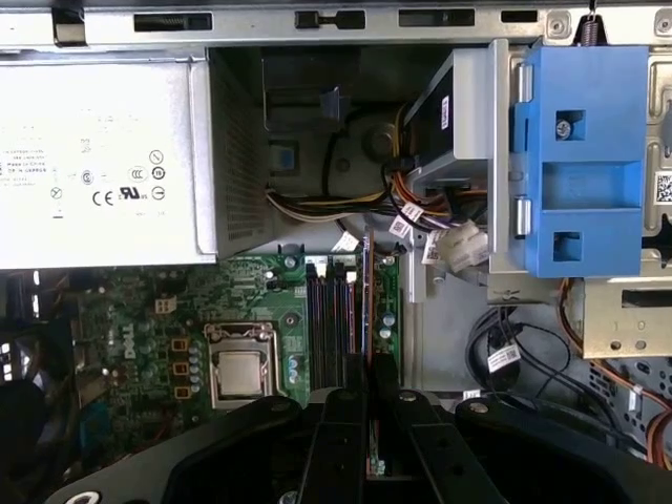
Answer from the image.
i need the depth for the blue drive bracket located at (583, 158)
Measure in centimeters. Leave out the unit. 14.7
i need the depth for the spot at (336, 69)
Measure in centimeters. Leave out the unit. 15.4
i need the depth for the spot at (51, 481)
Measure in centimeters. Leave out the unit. 24.0
